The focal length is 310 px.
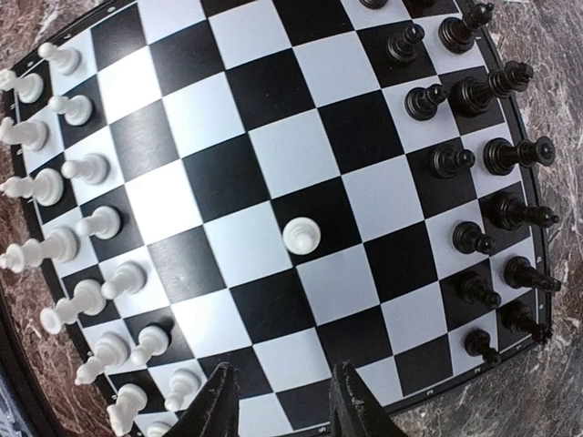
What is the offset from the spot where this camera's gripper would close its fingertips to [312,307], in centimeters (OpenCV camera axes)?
(1.3, -1.1, 4.7)

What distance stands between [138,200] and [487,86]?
16.8cm

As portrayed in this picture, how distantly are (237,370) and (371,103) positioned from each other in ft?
0.474

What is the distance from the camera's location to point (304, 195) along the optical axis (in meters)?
0.135

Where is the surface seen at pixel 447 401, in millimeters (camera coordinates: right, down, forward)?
(110, 122, 164)

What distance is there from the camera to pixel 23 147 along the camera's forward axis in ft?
0.444

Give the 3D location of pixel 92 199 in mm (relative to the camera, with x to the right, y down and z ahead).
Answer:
(-96, -10, 137)

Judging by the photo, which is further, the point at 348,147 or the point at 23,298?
the point at 23,298

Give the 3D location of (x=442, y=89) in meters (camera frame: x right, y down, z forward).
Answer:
(0.063, -0.051, 0.106)

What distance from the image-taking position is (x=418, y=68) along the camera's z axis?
127mm

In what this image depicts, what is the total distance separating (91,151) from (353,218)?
0.132 meters

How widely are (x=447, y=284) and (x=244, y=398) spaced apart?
121mm

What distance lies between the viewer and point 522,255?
0.135 metres

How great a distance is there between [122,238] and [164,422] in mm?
114

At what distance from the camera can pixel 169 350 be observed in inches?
5.72

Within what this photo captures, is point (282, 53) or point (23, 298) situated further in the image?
point (23, 298)

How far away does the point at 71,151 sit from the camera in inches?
5.32

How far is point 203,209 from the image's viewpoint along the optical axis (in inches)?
5.37

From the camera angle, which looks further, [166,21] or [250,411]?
[250,411]

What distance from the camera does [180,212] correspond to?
0.137 metres

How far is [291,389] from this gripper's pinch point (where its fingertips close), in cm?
6.4

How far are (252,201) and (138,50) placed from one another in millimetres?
97

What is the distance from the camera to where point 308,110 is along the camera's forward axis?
13.1 cm

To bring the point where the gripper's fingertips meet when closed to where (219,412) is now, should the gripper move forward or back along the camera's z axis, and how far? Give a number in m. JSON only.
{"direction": "back", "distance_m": 0.022}

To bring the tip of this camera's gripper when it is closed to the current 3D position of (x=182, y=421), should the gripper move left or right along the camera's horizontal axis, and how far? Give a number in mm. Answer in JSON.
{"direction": "left", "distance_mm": 24}
